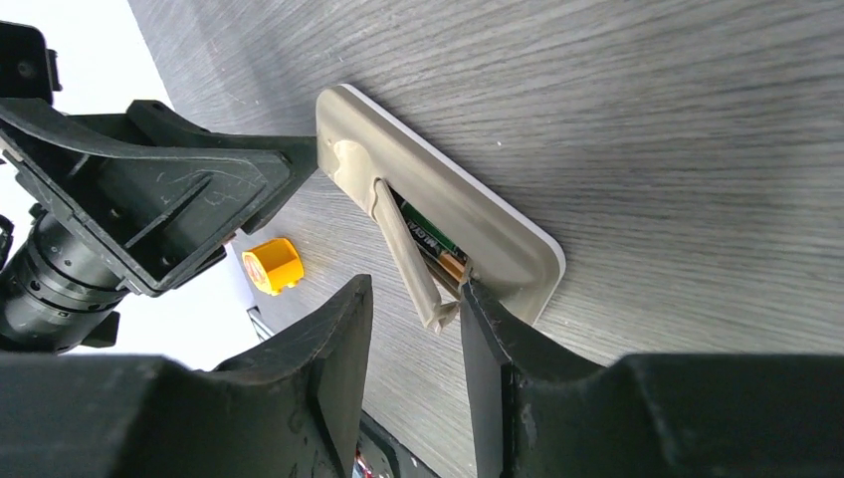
Exercise: find the lateral displacement from the fingertips to the orange-yellow cap.
4.9 inches to the left
From the tips of the fingers, how far forward along the approach axis is the orange-yellow cap?
5.2 inches
